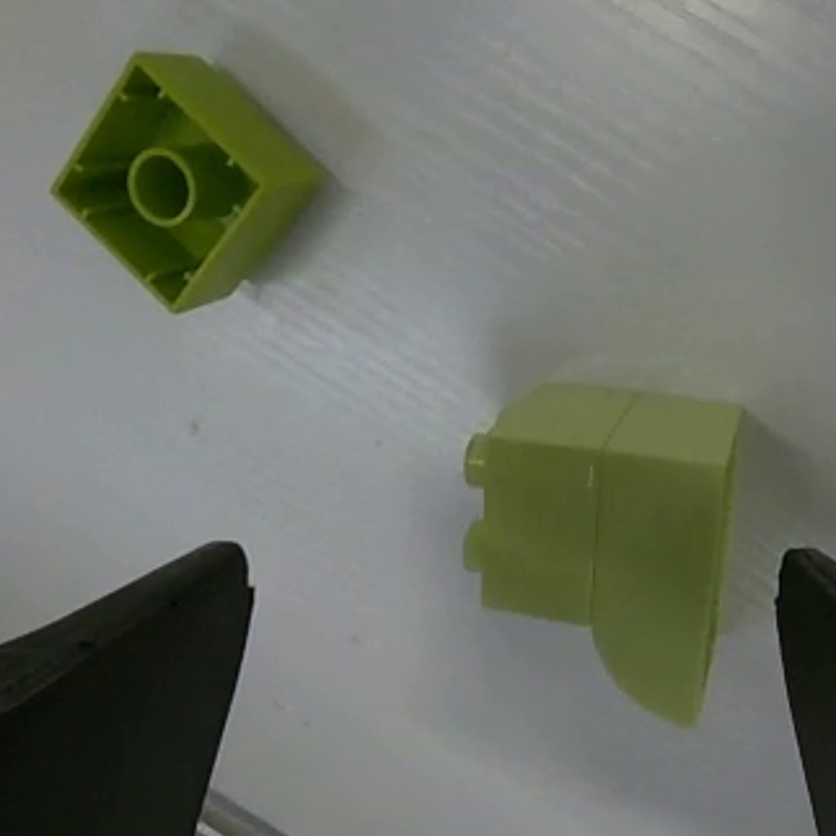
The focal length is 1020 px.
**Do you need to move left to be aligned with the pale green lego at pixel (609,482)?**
No

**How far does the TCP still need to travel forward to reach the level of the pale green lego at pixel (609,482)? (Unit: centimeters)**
Approx. 1.5 cm

